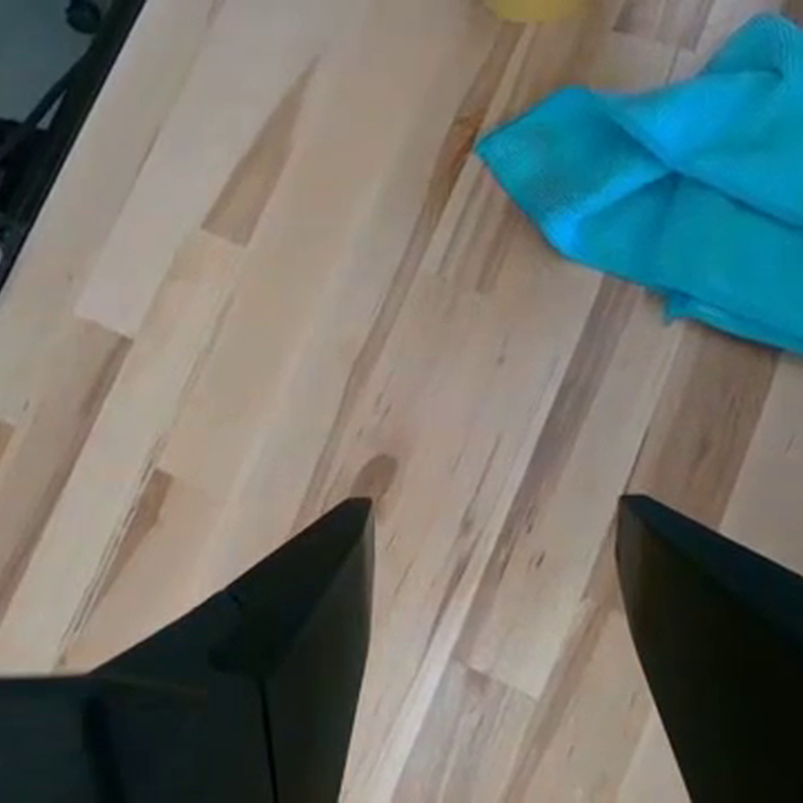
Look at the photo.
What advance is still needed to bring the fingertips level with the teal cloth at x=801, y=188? About 23.4 cm
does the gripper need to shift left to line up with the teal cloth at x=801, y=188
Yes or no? No
